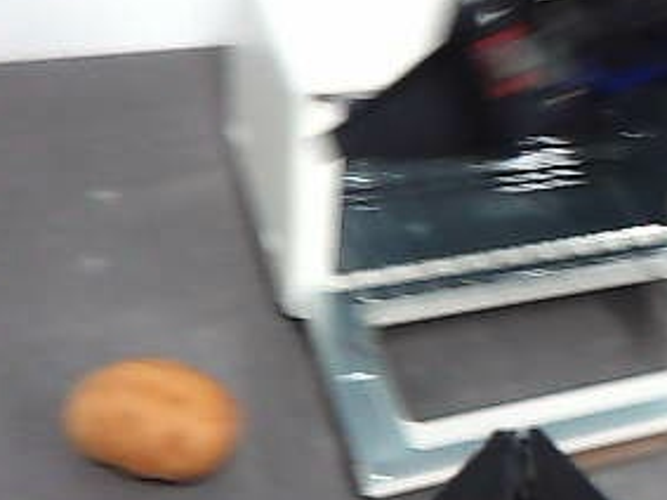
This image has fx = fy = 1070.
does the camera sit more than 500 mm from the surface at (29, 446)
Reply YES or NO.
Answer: YES
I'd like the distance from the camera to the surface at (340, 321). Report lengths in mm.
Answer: 672 mm
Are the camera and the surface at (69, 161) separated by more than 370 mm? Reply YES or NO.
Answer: YES
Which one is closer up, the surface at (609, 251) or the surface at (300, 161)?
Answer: the surface at (300, 161)
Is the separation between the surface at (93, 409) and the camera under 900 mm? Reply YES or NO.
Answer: YES
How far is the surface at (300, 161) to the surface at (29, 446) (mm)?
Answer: 225 mm
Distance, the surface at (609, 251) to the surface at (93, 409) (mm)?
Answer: 351 mm
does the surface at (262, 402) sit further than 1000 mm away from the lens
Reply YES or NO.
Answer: NO
